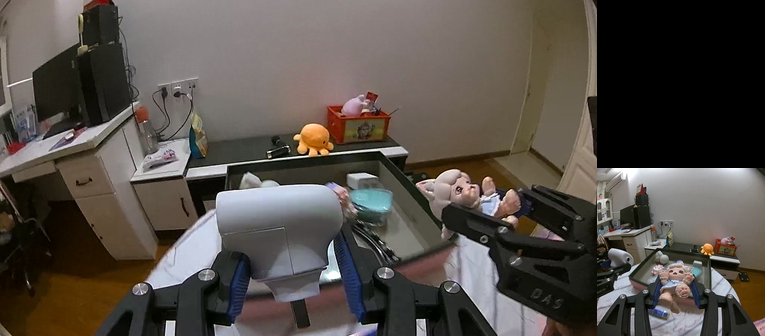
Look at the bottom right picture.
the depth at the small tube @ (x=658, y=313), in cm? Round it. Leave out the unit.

17

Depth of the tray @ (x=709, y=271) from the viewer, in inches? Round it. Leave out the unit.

11

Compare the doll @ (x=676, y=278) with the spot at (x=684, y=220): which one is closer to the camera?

doll @ (x=676, y=278)

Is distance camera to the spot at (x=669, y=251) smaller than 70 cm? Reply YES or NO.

YES

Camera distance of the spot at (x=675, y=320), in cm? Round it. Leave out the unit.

16

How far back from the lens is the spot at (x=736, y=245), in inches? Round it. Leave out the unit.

46

